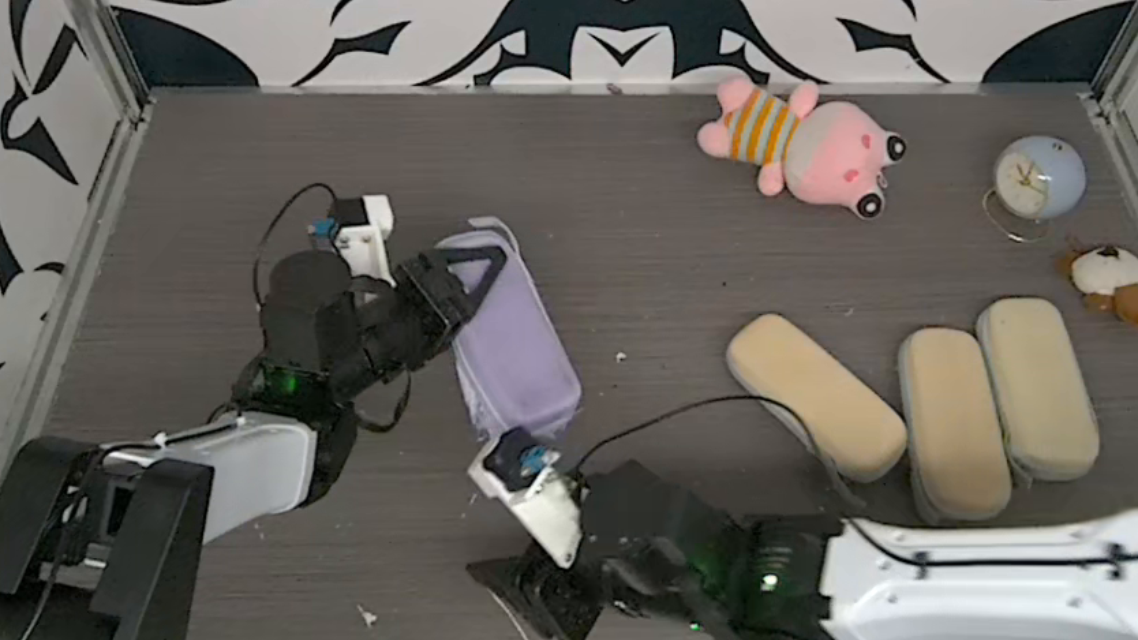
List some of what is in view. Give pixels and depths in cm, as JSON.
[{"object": "brown white plush toy", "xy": [1112, 279], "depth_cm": 103.1}, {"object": "pink plush toy", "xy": [818, 150], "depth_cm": 109.4}, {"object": "blue alarm clock", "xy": [1040, 179], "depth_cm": 105.1}]
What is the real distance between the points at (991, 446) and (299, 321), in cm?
60.8
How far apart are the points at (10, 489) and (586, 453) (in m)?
0.339
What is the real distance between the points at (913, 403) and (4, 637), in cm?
73.8
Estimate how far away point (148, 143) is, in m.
1.195
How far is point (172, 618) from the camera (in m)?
0.485
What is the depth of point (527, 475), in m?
0.665
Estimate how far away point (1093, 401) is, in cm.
95.1
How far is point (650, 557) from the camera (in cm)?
59.1
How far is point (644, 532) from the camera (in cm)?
57.9
